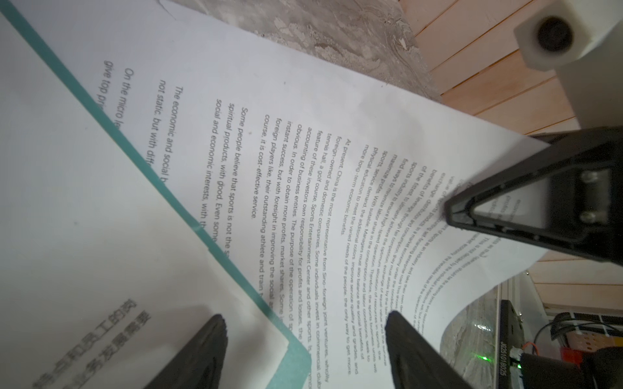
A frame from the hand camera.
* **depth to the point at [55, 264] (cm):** 7
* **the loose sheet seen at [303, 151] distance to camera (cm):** 13
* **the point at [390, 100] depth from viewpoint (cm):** 14
